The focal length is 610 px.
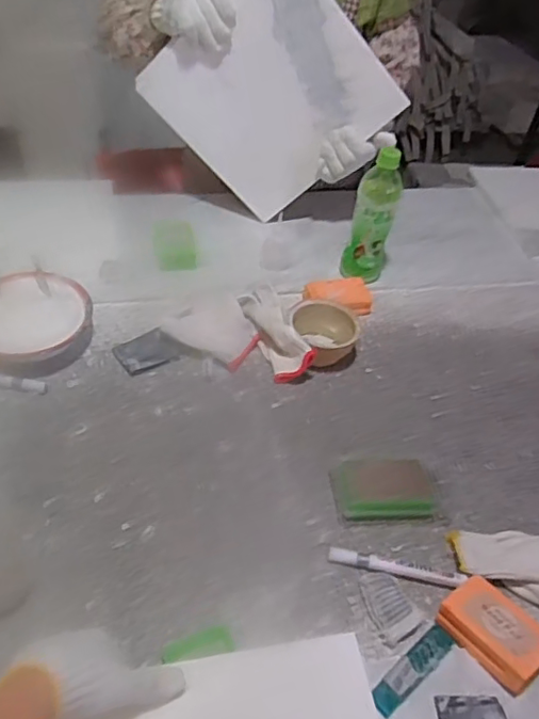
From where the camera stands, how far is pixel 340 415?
790 millimetres

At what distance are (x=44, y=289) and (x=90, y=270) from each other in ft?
0.385

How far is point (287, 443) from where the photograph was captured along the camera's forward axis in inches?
29.32

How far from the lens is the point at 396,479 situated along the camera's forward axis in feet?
2.270

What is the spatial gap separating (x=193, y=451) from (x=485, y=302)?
1.858 feet

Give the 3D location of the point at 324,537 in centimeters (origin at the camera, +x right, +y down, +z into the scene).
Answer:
(5.9, 19.3, 66.4)

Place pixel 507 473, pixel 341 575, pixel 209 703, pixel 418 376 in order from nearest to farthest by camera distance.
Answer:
pixel 209 703 < pixel 341 575 < pixel 507 473 < pixel 418 376

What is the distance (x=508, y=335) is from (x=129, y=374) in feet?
1.904

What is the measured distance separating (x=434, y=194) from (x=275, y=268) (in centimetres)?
55.5

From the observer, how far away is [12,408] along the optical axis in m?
0.712

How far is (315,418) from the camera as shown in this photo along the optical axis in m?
0.779

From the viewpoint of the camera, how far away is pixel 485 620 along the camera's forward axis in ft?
1.888

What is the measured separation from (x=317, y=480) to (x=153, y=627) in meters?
0.246

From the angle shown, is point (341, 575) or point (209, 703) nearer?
point (209, 703)

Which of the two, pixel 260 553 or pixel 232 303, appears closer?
pixel 260 553

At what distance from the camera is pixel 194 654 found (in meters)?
0.509

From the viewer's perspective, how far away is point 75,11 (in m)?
2.323

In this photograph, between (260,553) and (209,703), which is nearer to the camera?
(209,703)

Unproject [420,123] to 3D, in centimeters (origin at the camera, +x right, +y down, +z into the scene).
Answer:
(64.2, -100.9, 266.5)

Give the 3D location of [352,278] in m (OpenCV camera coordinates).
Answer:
(0.126, -0.124, 0.953)

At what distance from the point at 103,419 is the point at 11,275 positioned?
0.243 meters

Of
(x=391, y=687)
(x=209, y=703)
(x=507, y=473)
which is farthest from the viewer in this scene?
(x=507, y=473)

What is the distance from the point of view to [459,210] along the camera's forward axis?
120.7 centimetres
